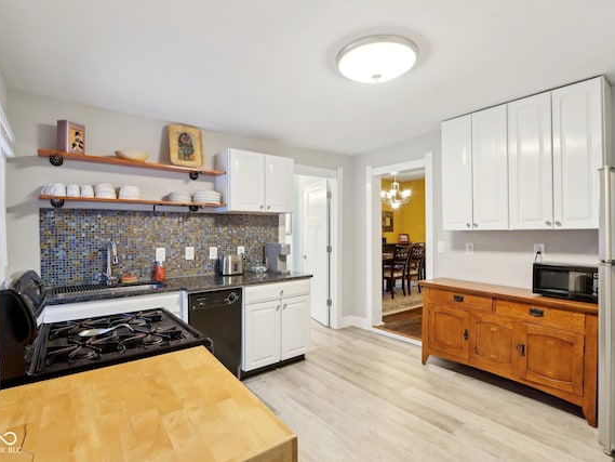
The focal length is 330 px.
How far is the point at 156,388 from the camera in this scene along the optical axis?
0.87m

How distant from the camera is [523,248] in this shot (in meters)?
2.88

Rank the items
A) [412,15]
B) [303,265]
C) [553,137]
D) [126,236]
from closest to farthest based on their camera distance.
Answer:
[412,15] → [553,137] → [126,236] → [303,265]

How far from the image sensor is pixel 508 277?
9.74 ft

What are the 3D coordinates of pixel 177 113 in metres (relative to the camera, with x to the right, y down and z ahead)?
(-1.15, -1.04, 2.97)

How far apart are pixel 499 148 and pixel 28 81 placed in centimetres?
363

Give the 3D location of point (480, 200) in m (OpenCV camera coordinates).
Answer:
(1.54, -0.27, 2.90)

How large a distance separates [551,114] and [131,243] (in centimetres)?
359

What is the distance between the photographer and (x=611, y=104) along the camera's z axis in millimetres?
2418

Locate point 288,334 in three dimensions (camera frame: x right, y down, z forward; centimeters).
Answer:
(-19, 101, 322)

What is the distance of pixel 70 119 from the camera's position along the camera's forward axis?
273cm

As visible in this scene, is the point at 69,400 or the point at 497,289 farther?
the point at 497,289

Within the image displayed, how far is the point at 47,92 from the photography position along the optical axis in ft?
8.41

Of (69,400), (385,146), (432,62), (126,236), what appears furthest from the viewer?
(385,146)

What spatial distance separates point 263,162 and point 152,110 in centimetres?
106

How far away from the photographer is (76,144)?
8.61ft

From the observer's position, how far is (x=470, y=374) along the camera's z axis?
9.62 ft

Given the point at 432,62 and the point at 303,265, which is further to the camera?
the point at 303,265

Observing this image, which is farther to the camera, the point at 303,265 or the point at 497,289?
the point at 303,265

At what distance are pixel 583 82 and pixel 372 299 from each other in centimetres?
306

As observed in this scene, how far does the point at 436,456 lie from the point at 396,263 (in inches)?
181

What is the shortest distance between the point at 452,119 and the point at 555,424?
254 centimetres

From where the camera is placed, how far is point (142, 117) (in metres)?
3.05
